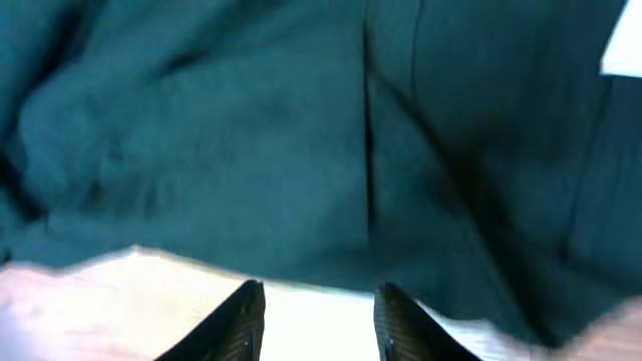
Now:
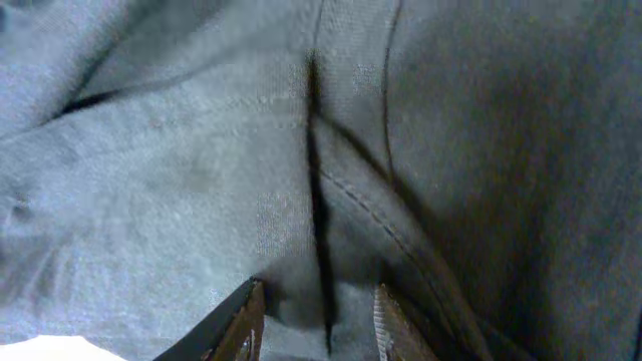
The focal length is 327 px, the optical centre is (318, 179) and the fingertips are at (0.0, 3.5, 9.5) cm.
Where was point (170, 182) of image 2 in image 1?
[254, 120]
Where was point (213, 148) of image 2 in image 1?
[290, 95]
